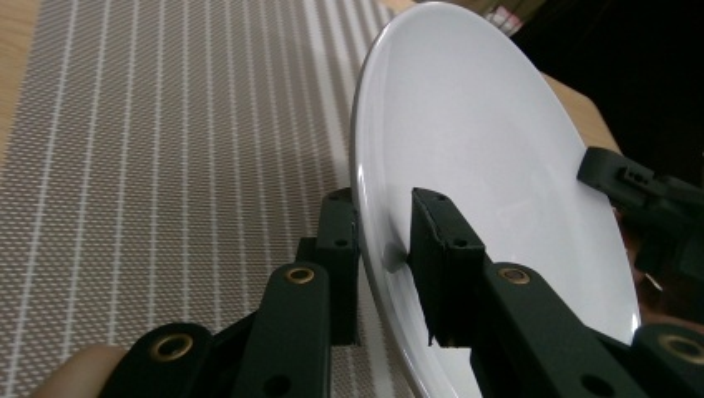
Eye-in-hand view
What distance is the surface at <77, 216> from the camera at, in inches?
5.6 inches
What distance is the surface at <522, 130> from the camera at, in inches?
8.0 inches
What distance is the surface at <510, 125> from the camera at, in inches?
7.9 inches
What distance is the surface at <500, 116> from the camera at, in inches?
7.7 inches
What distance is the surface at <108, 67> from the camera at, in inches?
6.9 inches
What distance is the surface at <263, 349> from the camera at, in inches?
2.0 inches
